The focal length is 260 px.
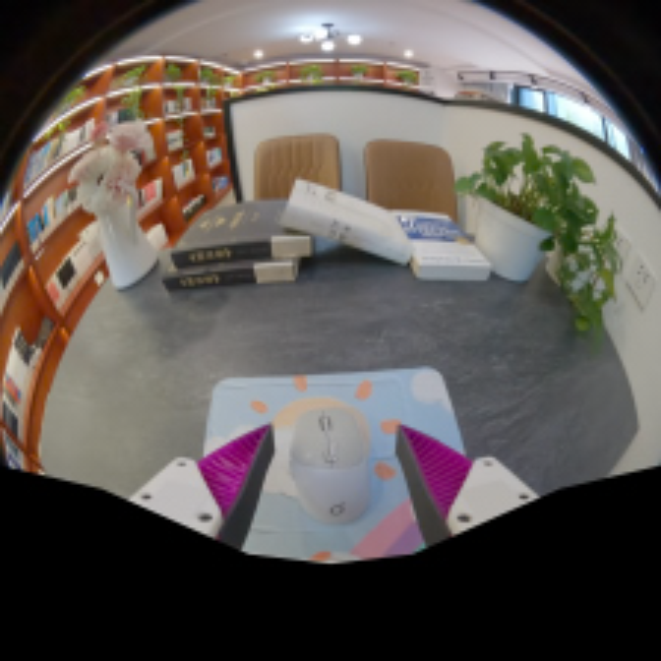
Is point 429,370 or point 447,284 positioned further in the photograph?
point 447,284

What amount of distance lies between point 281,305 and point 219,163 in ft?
12.52

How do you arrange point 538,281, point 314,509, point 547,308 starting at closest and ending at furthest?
point 314,509, point 547,308, point 538,281

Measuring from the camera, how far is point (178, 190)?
1.85m

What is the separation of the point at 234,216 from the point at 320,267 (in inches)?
7.50

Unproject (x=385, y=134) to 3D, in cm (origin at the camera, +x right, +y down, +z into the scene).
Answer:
(27.2, -98.5, 99.9)

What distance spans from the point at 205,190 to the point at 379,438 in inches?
131.64

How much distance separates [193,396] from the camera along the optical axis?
10.07 inches

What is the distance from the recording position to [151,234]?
1724 mm

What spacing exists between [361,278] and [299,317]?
0.390 ft

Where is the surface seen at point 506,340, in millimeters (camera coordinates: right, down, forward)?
(241, 15, 297)

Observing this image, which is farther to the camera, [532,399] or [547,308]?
[547,308]

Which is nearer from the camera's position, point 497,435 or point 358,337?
point 497,435

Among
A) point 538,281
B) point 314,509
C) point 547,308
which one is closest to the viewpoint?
point 314,509

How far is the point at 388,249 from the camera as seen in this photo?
38.3 cm

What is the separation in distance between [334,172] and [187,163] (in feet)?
7.12

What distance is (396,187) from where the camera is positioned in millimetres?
859

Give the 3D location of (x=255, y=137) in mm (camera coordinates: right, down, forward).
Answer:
(-391, -992, 1006)

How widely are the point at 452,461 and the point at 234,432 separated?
20.4cm

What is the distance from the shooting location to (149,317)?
34.8 cm

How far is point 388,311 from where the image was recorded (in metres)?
0.34

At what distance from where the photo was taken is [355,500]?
16.4 centimetres

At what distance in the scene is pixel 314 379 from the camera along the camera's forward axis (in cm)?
27.1
